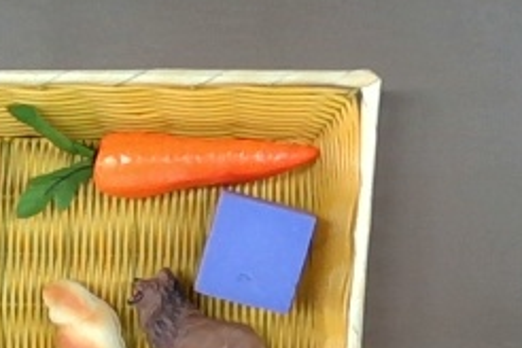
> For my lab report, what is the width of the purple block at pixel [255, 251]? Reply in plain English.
The purple block at pixel [255, 251] is roughly 6.0 cm across.
